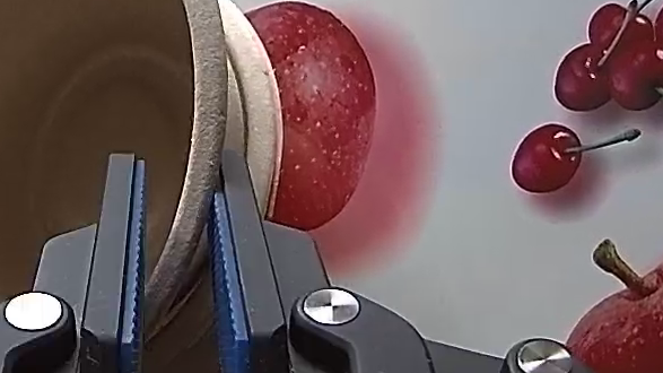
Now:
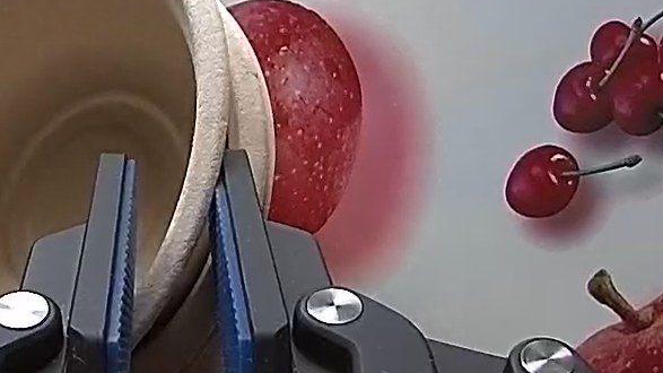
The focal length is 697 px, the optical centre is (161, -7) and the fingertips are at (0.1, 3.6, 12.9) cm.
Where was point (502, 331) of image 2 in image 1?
[511, 303]
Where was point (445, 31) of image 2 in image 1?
[450, 23]
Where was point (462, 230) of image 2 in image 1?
[470, 209]
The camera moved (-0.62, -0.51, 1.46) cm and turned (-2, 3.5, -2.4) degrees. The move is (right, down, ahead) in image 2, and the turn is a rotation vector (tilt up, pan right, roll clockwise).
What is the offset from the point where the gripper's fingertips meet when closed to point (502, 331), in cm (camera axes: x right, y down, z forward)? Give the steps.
In image 1: (511, 303)
Lens distortion: too large to triangulate
Estimated depth ≈ 13.1 cm
Right of the camera ≈ 7.7 cm
Down from the camera ≈ 7.7 cm
From the fingertips = (right, down, depth) − fingertips = (7.7, 7.7, 13.1) − (0.1, 3.6, 12.9) = (7.6, 4.1, 0.2) cm
Between the fingers? no
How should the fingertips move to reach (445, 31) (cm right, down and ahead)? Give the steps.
In image 1: (450, 23)
Lens distortion: significant, but it mostly cancels in the depth
With the camera's turn undone = (450, 23) rotated by (2, -3.5, 2.4) degrees = (400, 9)
Disparity in x = 400 − 445 = -45 px
Pixels from centre = 400 − 161 = 239 px
Depth = (focal length × move right − pixels from centre × move ahead) ÷ disparity = (697 × (-0.62) − 239 × 1.46) ÷ (-45) = (-432.14 − 348.94) ÷ (-45) = -781.08 ÷ (-45) = 17.4 cm
Right of the camera ≈ 7.5 cm
Down from the camera ≈ 1.0 cm
From the fingertips = (right, down, depth) − fingertips = (7.5, 1.0, 17.4) − (0.1, 3.6, 12.9) = (7.4, -2.6, 4.5) cm
Between the fingers? no
